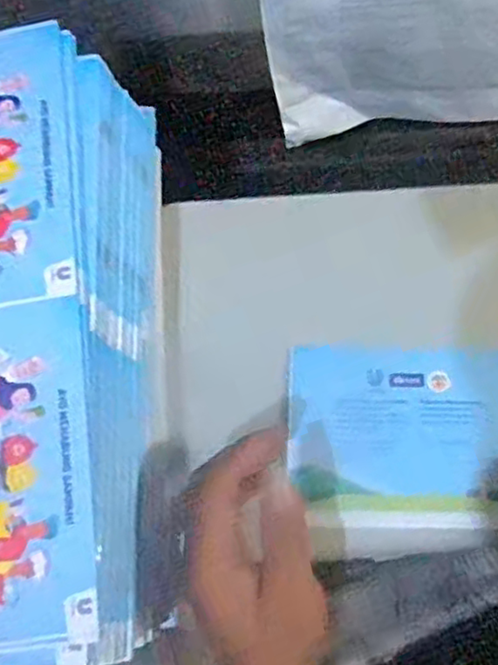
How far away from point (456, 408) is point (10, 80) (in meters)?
0.32

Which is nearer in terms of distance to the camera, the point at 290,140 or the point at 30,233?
the point at 30,233

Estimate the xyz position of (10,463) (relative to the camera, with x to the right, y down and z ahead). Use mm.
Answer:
(-108, 61, 317)

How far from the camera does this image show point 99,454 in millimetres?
327

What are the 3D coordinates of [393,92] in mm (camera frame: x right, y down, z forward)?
(116, -190, 497)

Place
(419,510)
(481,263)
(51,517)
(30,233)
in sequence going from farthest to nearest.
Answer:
(481,263) > (419,510) > (30,233) > (51,517)

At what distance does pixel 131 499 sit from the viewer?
1.171ft

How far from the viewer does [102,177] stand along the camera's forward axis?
361 mm

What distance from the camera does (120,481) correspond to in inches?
13.68

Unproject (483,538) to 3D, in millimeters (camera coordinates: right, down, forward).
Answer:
(150, 132, 391)

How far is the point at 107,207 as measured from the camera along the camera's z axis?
0.36m

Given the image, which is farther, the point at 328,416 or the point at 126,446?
the point at 328,416

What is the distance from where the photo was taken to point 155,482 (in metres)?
0.39

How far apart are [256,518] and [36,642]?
0.361ft

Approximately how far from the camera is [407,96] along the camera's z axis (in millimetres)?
498

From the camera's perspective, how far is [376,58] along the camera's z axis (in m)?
0.47

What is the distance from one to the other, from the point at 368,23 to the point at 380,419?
10.80 inches

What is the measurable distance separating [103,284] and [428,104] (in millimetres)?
314

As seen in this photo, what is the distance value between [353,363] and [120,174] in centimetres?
18.3

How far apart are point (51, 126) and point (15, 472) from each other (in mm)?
175

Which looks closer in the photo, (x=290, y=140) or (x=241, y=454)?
(x=241, y=454)

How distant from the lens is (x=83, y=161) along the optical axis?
0.35 metres

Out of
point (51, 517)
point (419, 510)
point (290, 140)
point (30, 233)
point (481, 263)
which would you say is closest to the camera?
point (51, 517)
